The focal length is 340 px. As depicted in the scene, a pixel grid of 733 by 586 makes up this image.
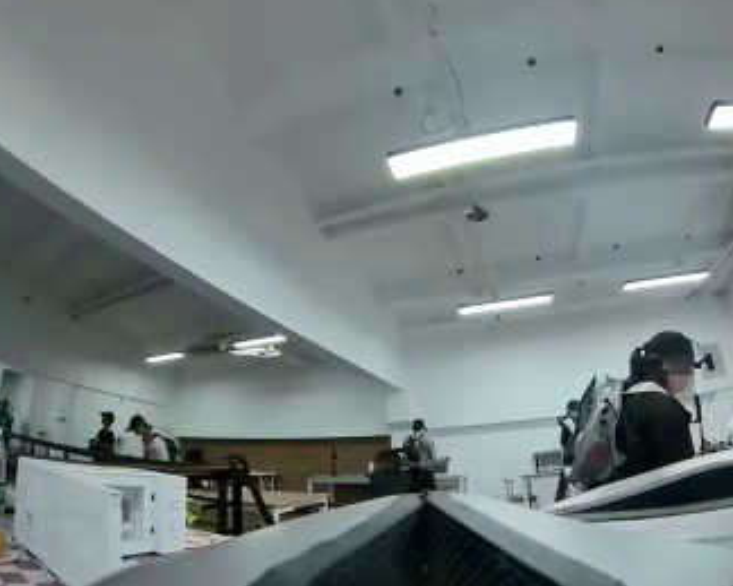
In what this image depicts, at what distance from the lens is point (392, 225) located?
3.62m

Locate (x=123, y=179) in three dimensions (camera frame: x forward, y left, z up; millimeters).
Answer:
(1734, 1373, 648)

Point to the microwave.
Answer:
[93, 514]

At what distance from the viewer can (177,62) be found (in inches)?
83.34

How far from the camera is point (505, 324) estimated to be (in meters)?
5.23

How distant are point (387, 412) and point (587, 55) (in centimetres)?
526.5

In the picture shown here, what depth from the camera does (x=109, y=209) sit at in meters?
1.63

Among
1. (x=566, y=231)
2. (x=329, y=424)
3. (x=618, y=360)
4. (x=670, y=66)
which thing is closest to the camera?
(x=670, y=66)

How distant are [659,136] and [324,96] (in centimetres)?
310.7

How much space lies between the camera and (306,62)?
2.41 metres

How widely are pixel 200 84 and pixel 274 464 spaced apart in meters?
5.75

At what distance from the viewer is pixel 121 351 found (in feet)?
18.93

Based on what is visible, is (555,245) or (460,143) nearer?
(460,143)

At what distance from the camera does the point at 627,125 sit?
2.46 metres

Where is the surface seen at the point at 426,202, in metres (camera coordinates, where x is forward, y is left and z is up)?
(3.411, -0.596, 0.930)

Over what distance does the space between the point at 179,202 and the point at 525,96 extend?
270.8cm

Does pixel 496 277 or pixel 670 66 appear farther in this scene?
pixel 496 277

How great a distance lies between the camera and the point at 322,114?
2.80 meters
